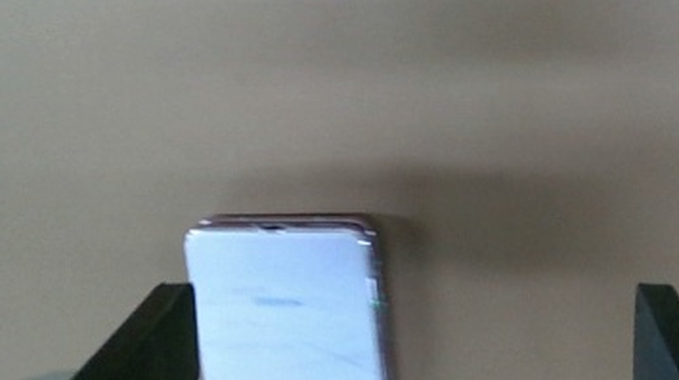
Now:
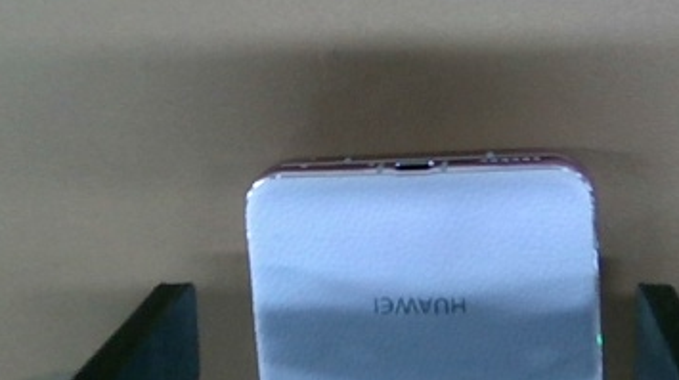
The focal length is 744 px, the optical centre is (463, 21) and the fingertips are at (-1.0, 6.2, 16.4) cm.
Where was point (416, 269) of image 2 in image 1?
[274, 283]
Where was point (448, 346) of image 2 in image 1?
[293, 324]
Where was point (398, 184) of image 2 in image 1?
[264, 237]
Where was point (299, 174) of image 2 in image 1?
[213, 229]
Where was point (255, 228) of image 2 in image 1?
[191, 256]
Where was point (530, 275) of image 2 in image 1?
[333, 289]
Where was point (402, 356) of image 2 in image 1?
[270, 328]
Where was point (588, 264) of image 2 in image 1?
[362, 285]
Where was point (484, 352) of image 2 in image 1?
[312, 328]
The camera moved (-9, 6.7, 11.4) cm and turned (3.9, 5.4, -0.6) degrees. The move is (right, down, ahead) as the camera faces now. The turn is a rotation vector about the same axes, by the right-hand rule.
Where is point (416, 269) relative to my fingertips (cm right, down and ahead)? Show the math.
Same point in image 1: (274, 283)
Lens distortion: small
Without the rotation = (274, 283) rotated by (-3.9, -5.4, 0.6) degrees = (188, 348)
Shift in x = 188 - 416 = -228 px
Pixels from centre = 188 - 463 = -275 px
Depth = (focal length · move right - pixels from centre · move ahead) / shift = (744 · (-9) - (-275) · 11.4) / (-228) = (-6696 - (-3135)) / (-228) = -3561 / (-228) = 15.6 cm
Right of the camera = (x - centre x) · depth / focal length = (416 - 463) · 15.6 / 744 = -1.0 cm
Down from the camera = (y - centre y) · depth / focal length = (269 - 21) · 15.6 / 744 = 5.2 cm
From the fingertips = (right, down, depth) - fingertips = (-1.0, 5.2, 15.6) - (-1.0, 6.2, 16.4) = (0.0, -1.0, -0.8) cm
Would closing now pinch that exact spot? maybe
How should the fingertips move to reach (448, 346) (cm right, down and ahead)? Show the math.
Same point in image 1: (293, 324)
Lens distortion: small
Without the rotation = (293, 324) rotated by (-3.9, -5.4, 0.6) degrees = (207, 392)
Shift in x = 207 - 448 = -241 px
Pixels from centre = 207 - 463 = -256 px
Depth = (focal length · move right - pixels from centre · move ahead) / shift = (744 · (-9) - (-256) · 11.4) / (-241) = (-6696 - (-2918.4)) / (-241) = -3777.6 / (-241) = 15.7 cm
Right of the camera = (x - centre x) · depth / focal length = (448 - 463) · 15.7 / 744 = -0.3 cm
Down from the camera = (y - centre y) · depth / focal length = (346 - 21) · 15.7 / 744 = 6.9 cm
From the fingertips = (right, down, depth) - fingertips = (-0.3, 6.9, 15.7) - (-1.0, 6.2, 16.4) = (0.7, 0.7, -0.7) cm
Would closing now pinch that exact spot? yes
